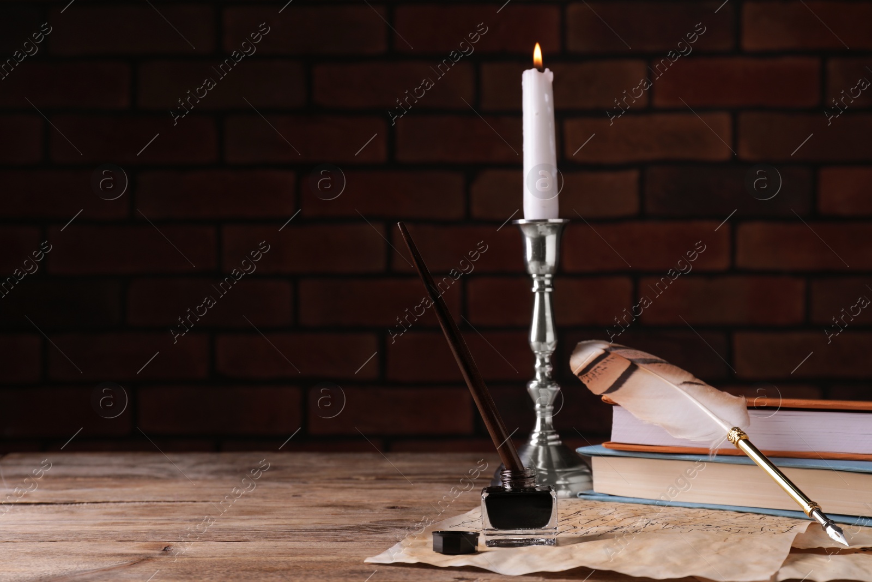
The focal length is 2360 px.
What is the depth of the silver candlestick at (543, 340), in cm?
184.4
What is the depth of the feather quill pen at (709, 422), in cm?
179.5
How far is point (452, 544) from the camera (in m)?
1.675
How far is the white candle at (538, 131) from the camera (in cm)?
182.0
